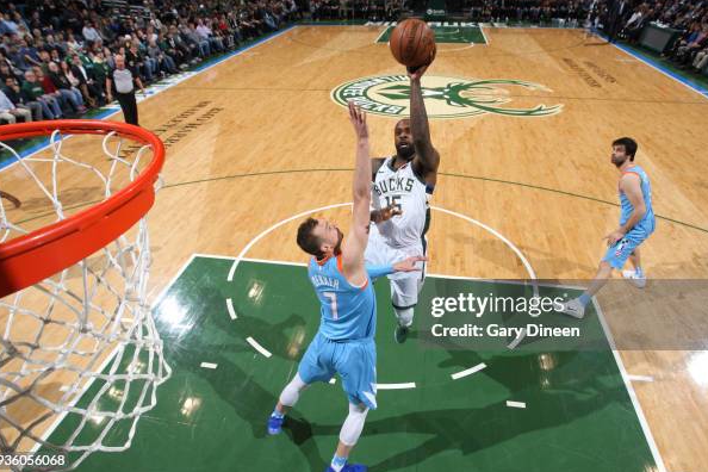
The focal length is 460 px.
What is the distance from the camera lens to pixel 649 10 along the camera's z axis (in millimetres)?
17203

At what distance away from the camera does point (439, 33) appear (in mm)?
19537

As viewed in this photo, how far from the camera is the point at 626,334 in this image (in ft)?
13.5

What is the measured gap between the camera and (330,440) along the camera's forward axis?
3.17 metres

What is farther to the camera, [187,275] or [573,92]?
[573,92]

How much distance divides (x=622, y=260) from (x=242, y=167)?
5.52m

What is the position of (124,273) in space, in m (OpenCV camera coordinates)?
(-1.22, 0.20, 2.42)

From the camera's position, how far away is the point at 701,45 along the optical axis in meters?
13.4

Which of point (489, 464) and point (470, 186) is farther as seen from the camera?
point (470, 186)

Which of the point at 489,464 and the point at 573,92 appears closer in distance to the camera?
the point at 489,464

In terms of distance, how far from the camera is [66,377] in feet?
12.1

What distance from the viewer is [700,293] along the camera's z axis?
464cm

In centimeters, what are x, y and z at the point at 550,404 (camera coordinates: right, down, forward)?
(147, 127, 343)

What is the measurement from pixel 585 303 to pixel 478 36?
17376mm

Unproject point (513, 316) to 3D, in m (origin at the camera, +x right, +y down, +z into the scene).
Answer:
(1.50, 0.76, 4.31)

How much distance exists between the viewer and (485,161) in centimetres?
757

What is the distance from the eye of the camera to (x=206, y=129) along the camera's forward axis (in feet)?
29.7

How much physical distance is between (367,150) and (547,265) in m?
3.49

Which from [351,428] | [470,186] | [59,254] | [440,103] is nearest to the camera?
[59,254]

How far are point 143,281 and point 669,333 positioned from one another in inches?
172

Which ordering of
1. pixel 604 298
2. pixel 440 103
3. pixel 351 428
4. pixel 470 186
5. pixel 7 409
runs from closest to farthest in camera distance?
1. pixel 351 428
2. pixel 7 409
3. pixel 604 298
4. pixel 470 186
5. pixel 440 103

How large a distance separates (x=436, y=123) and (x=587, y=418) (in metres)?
6.88

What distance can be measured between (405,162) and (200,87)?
10.2m
